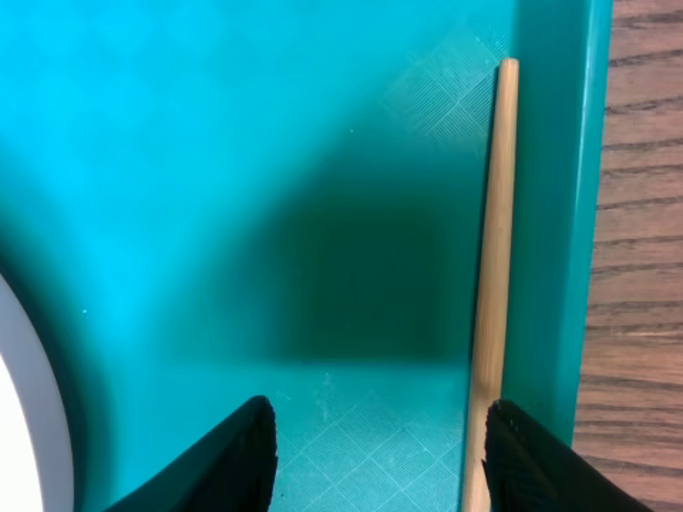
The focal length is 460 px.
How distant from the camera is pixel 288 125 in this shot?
0.11 metres

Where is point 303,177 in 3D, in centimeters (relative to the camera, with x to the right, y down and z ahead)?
(-0.9, -1.9, 11.3)

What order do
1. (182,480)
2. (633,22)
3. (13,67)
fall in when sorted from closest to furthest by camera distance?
(182,480) → (633,22) → (13,67)

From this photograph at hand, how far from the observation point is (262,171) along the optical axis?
0.12 meters

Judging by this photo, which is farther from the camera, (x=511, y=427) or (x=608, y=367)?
(x=608, y=367)

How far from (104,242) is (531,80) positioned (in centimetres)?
11.1

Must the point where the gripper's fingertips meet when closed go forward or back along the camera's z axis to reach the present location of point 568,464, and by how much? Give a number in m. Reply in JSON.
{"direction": "back", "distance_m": 0.031}

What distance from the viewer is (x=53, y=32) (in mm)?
119

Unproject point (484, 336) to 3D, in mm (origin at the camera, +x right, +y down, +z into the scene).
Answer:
(34, 19, 108)

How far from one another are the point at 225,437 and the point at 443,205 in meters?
0.07

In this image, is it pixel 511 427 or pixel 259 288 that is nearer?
pixel 511 427

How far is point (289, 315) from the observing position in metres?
0.12

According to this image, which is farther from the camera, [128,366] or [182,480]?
[128,366]

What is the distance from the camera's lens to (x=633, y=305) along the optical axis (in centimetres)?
10.6

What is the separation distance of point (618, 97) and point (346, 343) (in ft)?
0.29

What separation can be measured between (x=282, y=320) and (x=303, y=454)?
0.04m

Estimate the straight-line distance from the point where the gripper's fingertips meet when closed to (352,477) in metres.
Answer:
0.04

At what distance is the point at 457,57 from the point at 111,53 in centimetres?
8.4

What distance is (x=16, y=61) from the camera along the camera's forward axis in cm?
12.2

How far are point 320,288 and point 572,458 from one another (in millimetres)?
68

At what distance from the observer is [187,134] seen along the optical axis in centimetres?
11.7

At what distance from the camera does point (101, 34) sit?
0.12 meters

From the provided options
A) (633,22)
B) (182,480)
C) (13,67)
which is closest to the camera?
(182,480)

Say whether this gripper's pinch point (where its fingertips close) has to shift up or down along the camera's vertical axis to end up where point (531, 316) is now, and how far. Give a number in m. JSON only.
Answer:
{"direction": "up", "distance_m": 0.022}

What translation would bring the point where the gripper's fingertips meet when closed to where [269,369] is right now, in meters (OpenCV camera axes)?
(-0.026, -0.005, 0.027)

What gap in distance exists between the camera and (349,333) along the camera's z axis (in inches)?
4.58

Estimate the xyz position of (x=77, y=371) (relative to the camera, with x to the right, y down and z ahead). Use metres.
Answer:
(-0.071, 0.031, 0.130)
